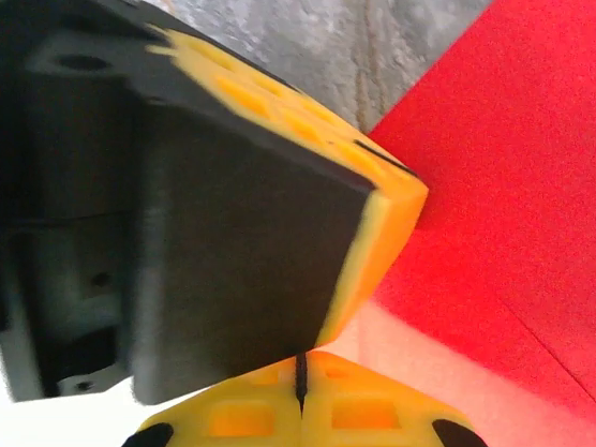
- Pick the nearer of the point at (219, 276) and the point at (481, 175).
A. the point at (481, 175)
B. the point at (219, 276)
- B.
- How far is the point at (140, 85) from me, looking through this camera?
A. 22 cm
B. 8 cm
C. 5 cm
D. 13 cm
- C.
- In three-dimensional space, how far apart are the point at (269, 97) and the point at (356, 231)? No need to be exact.
- 3 cm
- what is distance of the point at (303, 35) to the camera
A. 22 cm
B. 11 cm
- B.
- Now determine: the point at (269, 97) or the point at (476, 242), which is farther from the camera?
A. the point at (476, 242)
B. the point at (269, 97)
- A.
- How far from the camera would you say the point at (356, 231) is?
A. 10 cm
B. 7 cm
C. 4 cm
D. 3 cm
- B.
